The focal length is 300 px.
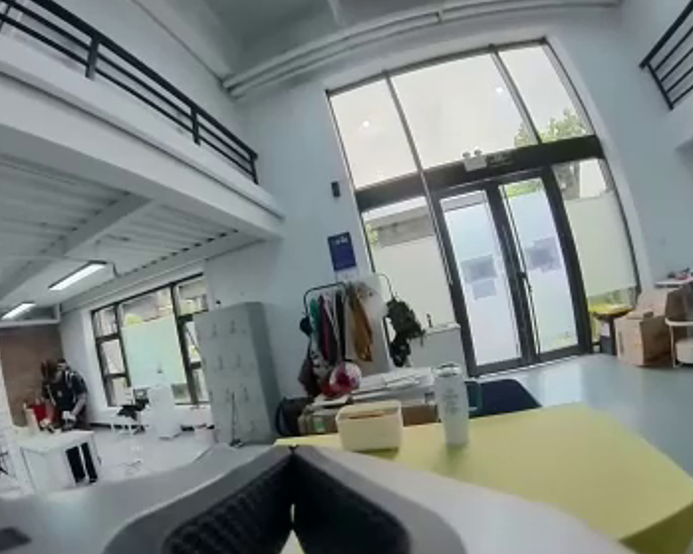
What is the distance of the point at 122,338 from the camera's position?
15.472 feet

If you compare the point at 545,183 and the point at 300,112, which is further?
the point at 300,112

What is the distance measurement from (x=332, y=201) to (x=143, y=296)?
3.828 metres

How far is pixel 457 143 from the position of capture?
391.5 cm

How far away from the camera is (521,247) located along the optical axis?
3.676 meters

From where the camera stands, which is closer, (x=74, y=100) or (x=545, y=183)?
(x=74, y=100)

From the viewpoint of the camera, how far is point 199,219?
3367 millimetres

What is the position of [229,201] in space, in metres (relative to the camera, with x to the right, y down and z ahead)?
(-1.154, -0.776, 2.826)

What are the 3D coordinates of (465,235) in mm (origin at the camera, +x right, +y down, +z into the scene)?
(1543, -547, 3844)

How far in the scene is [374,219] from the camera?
4081 millimetres

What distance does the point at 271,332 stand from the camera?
12.943 ft

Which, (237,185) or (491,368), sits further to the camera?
(491,368)

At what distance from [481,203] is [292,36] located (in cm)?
365.0

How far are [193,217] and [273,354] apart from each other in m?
2.078

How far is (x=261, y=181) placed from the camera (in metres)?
4.131

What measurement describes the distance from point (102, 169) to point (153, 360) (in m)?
4.229

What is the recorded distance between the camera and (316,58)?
3774mm

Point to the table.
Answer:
(578,471)
